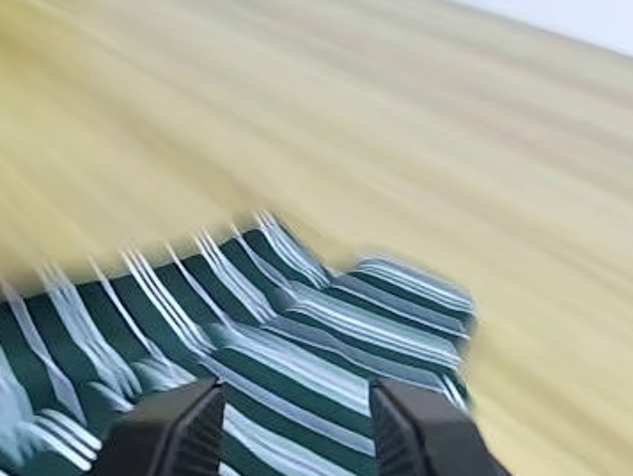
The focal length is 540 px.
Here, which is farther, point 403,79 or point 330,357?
point 403,79

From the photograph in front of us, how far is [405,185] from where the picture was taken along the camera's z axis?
35.2 cm

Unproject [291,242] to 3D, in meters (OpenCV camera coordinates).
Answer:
(-0.013, 0.003, 0.281)

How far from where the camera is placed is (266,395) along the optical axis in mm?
191

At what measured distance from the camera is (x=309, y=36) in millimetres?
585

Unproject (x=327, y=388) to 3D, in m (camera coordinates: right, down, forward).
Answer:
(0.004, 0.056, 0.197)

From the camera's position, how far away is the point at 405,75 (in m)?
0.521

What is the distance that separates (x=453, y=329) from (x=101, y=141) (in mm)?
246

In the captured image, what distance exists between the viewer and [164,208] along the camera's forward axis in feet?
0.964

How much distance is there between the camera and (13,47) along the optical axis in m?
0.466

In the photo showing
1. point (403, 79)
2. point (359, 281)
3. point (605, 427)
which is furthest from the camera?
point (403, 79)

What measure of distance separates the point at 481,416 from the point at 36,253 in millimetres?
208

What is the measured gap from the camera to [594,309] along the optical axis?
0.266 metres

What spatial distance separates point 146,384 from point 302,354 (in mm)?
61

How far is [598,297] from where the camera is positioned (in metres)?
0.275

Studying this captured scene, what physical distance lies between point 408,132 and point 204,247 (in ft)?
0.688

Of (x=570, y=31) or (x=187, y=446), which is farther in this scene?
(x=570, y=31)

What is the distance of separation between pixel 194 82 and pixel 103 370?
30.5 cm

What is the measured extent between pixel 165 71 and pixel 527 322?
1.131ft

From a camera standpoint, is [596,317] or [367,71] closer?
[596,317]

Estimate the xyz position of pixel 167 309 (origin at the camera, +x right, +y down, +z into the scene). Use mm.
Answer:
(-63, 30, 225)

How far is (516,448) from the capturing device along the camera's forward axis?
0.188m

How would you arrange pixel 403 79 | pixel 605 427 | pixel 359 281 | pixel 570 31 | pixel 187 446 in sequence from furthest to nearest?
pixel 570 31 → pixel 403 79 → pixel 359 281 → pixel 605 427 → pixel 187 446
